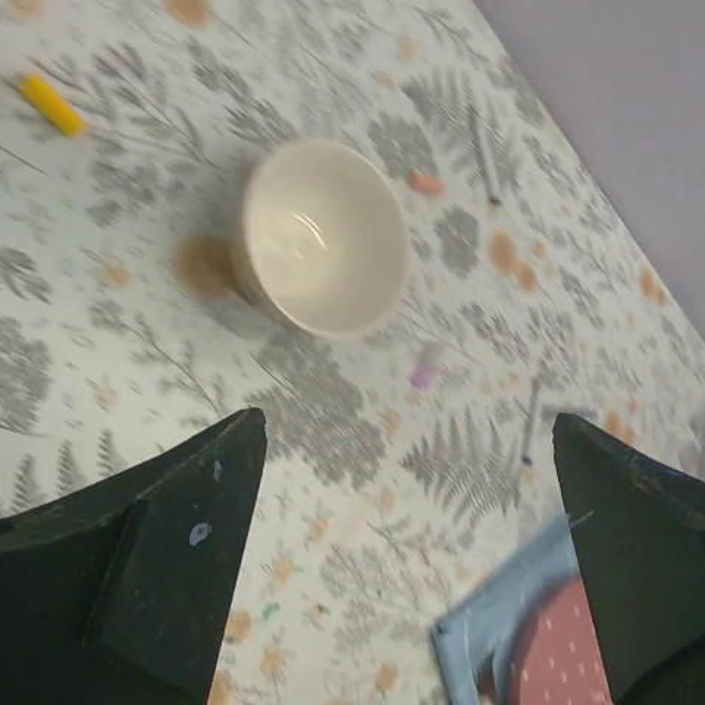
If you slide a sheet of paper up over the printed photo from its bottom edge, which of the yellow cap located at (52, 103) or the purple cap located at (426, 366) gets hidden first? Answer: the purple cap
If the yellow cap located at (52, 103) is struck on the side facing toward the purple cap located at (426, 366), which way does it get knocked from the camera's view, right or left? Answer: left
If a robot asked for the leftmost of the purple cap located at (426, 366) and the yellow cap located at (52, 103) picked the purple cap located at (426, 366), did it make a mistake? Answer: yes
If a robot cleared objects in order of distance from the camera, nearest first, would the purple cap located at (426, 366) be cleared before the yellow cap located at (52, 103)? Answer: no
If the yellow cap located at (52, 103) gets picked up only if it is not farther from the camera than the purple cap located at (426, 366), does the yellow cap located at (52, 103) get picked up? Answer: yes
